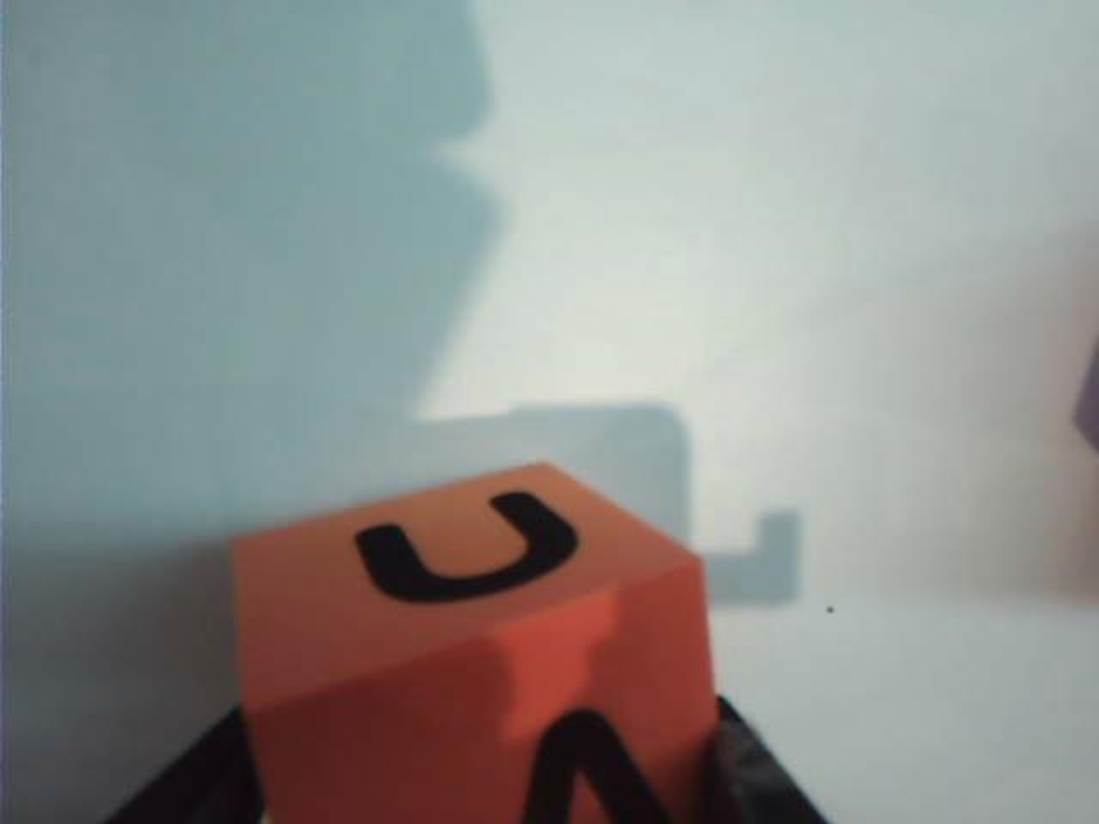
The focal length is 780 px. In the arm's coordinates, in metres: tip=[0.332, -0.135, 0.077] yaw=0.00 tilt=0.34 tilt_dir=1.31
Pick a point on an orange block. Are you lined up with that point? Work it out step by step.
Orange block: pixel (464, 648)
Spot straight below the gripper: (487, 726)
Error right in the picture ≈ -0.002 m
Error up in the picture ≈ 0.017 m
Picture right, in the arm's axes = (cos(yaw), sin(yaw)) = (cos(0.00), sin(0.00)) = (1.000, 0.000)
Picture up, in the arm's axes = (-sin(yaw), cos(yaw)) = (0.000, 1.000)
Move = error right × picture right + error up × picture up = -0.002 × (1.000, 0.000) + 0.017 × (0.000, 1.000) = (-0.002, 0.017) m
Goal = tip + move = (0.332, -0.135) + (-0.002, 0.017) = (0.330, -0.118) m
Length of the move = √((-0.002)² + 0.017²) = 0.017 m
Lined up (within 0.02 m)? 0.017 < 0.02, so yes
